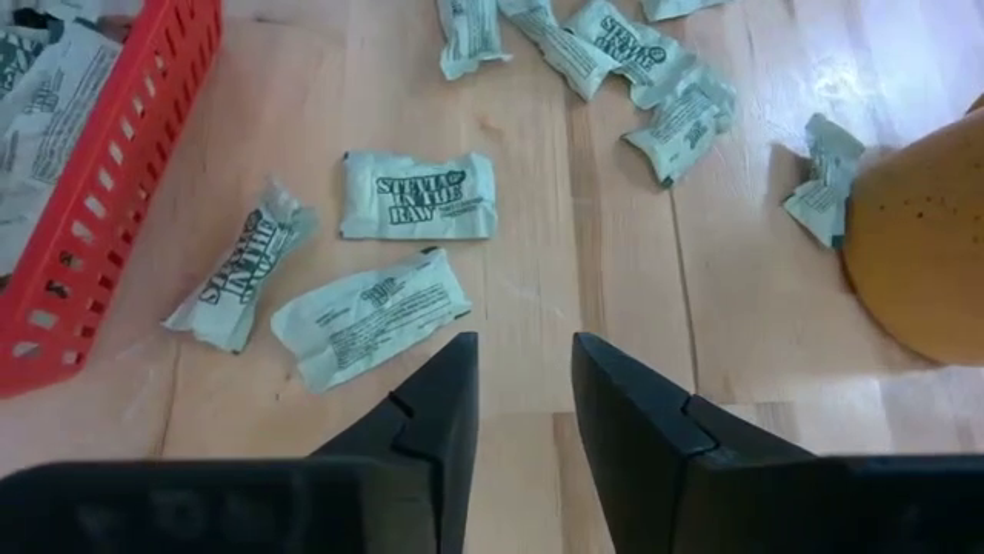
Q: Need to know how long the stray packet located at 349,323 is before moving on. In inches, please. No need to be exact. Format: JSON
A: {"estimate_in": 2}
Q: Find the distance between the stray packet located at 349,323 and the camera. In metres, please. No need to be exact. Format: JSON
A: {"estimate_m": 0.15}
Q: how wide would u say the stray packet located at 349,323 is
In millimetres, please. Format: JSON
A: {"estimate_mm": 29}
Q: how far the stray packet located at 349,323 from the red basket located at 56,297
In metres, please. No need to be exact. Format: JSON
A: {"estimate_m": 0.07}
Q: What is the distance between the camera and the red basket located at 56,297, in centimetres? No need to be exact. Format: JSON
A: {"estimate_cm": 11}
